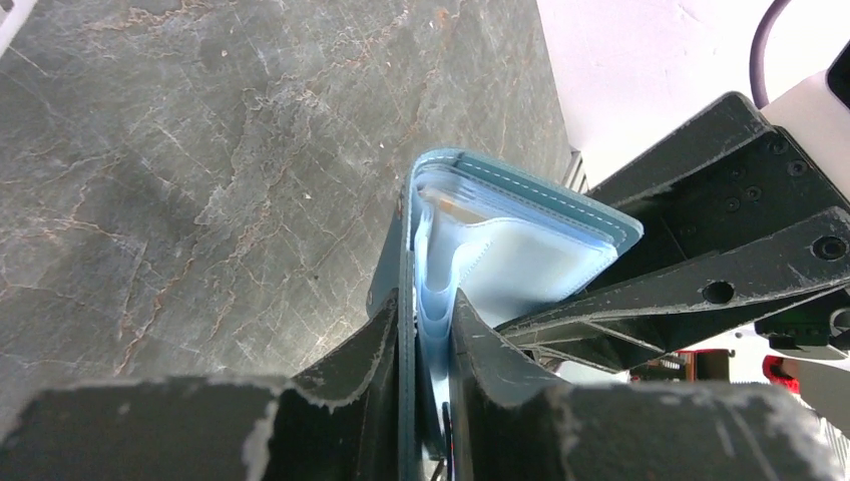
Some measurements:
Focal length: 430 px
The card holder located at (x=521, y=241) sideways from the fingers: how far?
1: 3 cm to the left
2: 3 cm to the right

2

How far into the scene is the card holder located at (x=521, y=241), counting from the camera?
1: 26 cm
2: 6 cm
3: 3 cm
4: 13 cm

4

